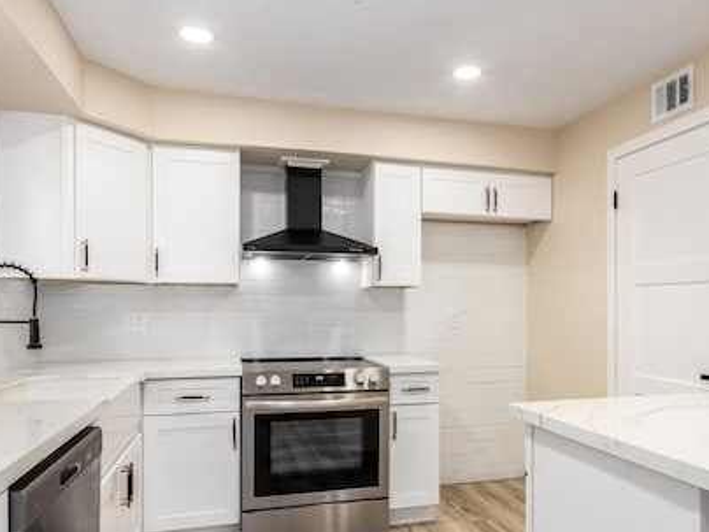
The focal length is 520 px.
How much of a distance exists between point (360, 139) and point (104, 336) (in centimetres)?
191

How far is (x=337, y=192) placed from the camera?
11.7 feet

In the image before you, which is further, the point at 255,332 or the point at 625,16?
the point at 255,332

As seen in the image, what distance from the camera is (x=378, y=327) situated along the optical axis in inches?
140

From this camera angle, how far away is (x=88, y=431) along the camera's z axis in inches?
65.3

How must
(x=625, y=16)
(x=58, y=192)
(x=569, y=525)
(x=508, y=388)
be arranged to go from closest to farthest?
(x=569, y=525) → (x=625, y=16) → (x=58, y=192) → (x=508, y=388)

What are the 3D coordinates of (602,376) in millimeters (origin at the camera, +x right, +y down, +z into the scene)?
(1448, 646, 2938)

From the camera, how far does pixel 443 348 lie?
3.70 m

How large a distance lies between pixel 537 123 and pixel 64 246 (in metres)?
2.83

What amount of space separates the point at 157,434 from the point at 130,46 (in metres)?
1.84

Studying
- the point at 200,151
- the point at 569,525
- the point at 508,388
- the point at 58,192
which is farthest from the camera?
the point at 508,388

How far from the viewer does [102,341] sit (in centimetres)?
314

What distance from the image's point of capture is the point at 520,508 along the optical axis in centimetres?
312

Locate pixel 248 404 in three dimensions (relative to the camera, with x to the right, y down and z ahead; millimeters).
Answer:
(-548, 727, 2715)

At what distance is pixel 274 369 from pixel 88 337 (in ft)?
3.85

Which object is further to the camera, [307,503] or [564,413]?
[307,503]

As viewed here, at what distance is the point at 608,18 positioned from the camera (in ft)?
7.15

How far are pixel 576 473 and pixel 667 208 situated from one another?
1.71 metres

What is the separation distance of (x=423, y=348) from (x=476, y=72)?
1826 mm

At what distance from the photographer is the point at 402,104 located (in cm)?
313

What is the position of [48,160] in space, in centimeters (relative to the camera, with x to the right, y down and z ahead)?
(-145, -49, 262)

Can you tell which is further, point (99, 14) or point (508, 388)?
point (508, 388)

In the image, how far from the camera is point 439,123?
132 inches
